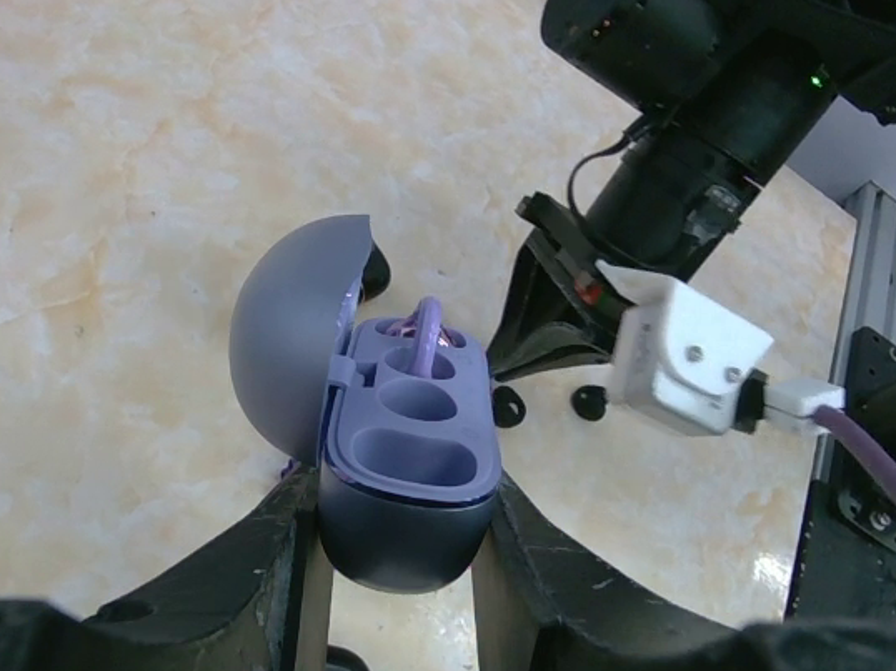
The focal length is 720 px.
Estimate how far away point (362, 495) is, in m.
0.100
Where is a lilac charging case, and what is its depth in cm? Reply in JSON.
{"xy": [395, 428], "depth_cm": 10.8}
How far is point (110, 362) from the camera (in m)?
0.366
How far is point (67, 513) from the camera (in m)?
0.328
